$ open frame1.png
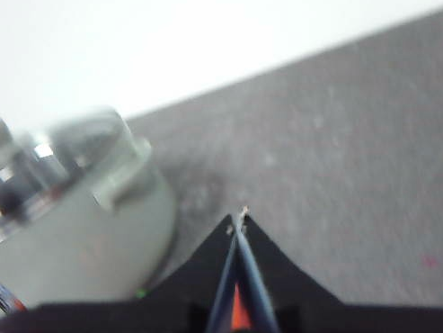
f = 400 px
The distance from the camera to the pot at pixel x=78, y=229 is 34.0cm.
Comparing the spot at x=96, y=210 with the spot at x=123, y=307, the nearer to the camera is the spot at x=123, y=307.
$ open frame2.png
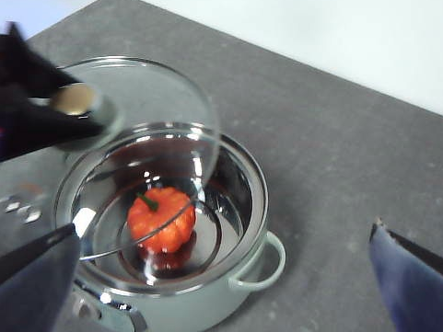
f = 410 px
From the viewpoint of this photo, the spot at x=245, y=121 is 73.9cm away.
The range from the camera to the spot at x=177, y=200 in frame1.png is 53.0cm.
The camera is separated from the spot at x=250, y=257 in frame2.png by 43.7cm.
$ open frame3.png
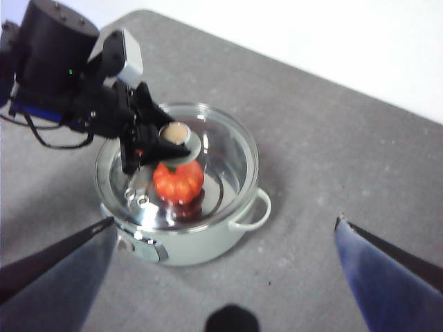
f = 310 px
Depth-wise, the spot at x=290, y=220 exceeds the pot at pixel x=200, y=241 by 13.5cm.
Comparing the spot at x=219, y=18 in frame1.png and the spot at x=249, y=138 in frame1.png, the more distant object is the spot at x=219, y=18 in frame1.png.
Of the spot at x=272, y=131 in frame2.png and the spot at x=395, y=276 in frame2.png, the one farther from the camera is the spot at x=272, y=131 in frame2.png.
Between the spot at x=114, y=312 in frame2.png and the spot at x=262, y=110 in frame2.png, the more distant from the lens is the spot at x=262, y=110 in frame2.png.
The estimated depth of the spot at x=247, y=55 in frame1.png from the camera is 79.7cm.
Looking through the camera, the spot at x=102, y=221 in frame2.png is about 55.1cm away.
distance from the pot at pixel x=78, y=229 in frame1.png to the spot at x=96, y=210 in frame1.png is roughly 2.0cm
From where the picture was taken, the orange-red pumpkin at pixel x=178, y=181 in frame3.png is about 48.2cm away.
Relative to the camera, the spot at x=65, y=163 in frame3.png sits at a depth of 62.4cm.
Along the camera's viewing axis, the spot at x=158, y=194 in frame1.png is 41.8cm out.
